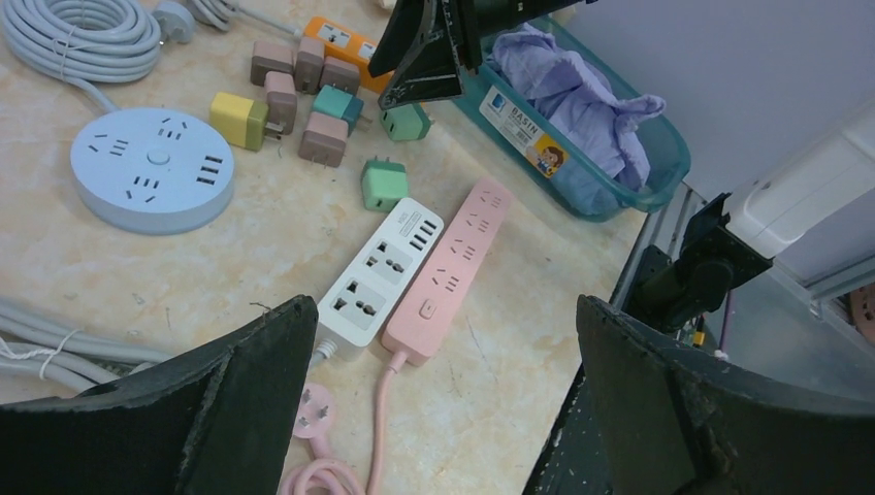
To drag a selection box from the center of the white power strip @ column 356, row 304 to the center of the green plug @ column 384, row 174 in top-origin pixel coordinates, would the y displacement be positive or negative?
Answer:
negative
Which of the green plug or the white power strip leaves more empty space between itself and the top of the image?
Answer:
the white power strip
